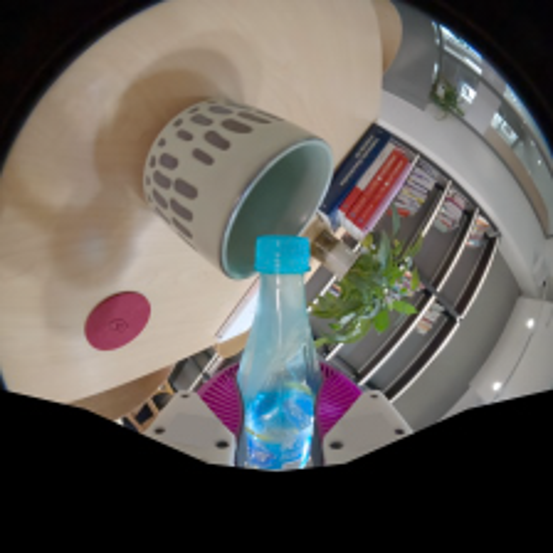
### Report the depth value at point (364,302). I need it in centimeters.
Roughly 52.6 centimeters

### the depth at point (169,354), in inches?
Roughly 13.1 inches

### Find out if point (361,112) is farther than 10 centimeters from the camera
Yes

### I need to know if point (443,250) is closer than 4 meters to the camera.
Yes

